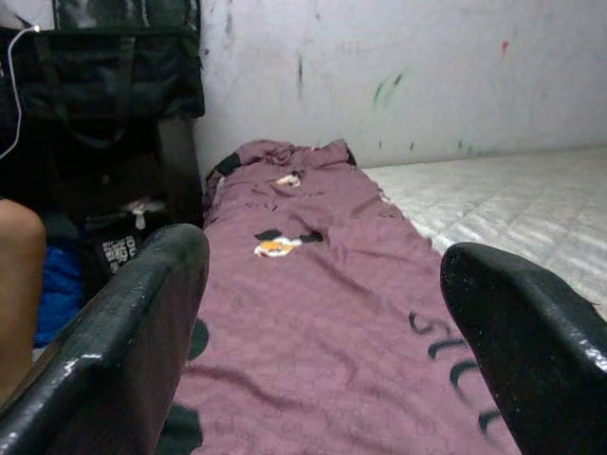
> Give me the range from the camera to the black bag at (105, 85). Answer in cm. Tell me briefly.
Somewhere near 91.7 centimetres.
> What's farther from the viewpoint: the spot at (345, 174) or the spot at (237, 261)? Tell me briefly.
That would be the spot at (345, 174).
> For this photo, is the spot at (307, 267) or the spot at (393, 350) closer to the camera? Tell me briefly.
The spot at (393, 350) is the nearer one.
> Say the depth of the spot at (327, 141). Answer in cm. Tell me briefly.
Roughly 142.1 centimetres from the viewpoint.
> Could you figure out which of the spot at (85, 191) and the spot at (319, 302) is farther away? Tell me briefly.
The spot at (85, 191) is deeper.
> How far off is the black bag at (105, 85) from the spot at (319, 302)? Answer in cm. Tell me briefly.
roughly 78.7 centimetres
